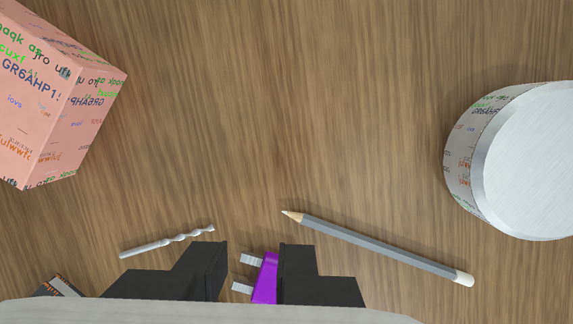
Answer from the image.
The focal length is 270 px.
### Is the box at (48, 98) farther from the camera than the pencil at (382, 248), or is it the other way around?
the pencil

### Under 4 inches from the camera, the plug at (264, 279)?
nope

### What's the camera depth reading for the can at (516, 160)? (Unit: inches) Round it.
~5 inches

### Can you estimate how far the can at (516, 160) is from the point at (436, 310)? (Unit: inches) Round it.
~5 inches

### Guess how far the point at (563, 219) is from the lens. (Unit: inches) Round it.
~6 inches

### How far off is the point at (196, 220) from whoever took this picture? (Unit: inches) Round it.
~7 inches

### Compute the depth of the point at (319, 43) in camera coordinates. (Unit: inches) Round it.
~6 inches

